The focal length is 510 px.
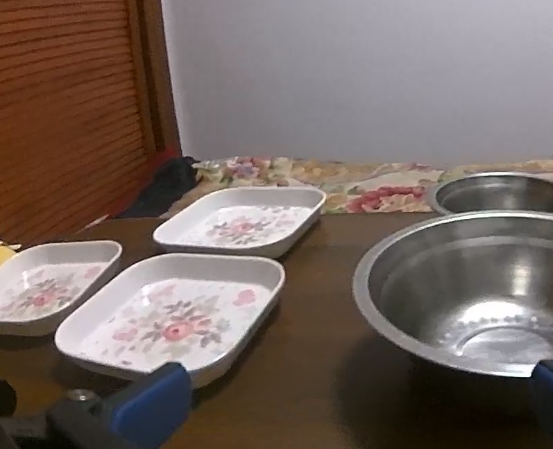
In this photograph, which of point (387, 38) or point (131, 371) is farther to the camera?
point (387, 38)

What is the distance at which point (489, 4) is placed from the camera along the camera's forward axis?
1916mm

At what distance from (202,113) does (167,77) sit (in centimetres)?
26.4

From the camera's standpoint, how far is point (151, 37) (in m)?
1.48

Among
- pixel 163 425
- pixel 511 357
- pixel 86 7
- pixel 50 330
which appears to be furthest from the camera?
pixel 86 7

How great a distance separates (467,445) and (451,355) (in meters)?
0.06

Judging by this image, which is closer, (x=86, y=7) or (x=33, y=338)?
(x=33, y=338)

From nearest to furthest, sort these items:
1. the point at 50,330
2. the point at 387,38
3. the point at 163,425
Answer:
the point at 163,425 < the point at 50,330 < the point at 387,38

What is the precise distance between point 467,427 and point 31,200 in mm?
1102

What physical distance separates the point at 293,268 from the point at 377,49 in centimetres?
195.1

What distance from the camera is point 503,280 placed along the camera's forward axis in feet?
1.05

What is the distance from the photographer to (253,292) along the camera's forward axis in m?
0.39

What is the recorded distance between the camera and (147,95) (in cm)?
149.7

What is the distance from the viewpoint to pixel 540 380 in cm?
10.6

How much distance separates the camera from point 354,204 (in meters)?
1.34

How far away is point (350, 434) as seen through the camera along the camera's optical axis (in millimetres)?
247

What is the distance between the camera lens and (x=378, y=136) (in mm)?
2308

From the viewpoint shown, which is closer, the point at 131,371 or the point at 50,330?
the point at 131,371

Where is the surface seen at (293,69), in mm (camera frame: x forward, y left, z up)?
(2329, -67, 723)

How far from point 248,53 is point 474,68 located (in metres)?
1.05

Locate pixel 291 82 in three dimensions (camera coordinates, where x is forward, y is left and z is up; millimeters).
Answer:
(2355, -56, 665)

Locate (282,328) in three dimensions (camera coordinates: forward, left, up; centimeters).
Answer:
(35.2, -0.3, -7.2)

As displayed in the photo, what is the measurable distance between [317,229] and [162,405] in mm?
408
